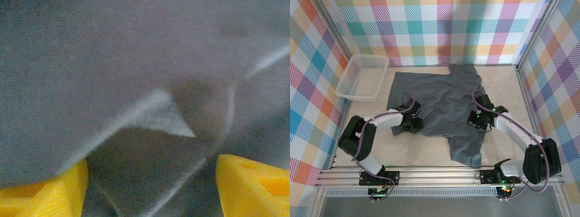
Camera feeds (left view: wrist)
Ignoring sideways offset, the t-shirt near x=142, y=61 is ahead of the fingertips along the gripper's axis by 1.5 centimeters.
